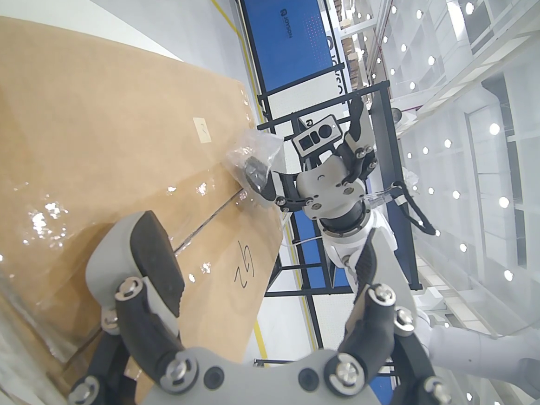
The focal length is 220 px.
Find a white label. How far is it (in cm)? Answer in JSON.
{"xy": [201, 126], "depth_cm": 18.0}
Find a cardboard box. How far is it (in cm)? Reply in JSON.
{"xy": [94, 131], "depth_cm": 9.6}
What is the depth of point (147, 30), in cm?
120.6
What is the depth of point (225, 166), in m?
0.209
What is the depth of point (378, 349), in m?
0.063
